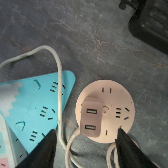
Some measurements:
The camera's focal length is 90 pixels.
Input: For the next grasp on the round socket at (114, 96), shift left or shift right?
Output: Right
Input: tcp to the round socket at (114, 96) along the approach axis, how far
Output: 0.072 m
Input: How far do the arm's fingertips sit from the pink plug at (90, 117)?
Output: 0.023 m
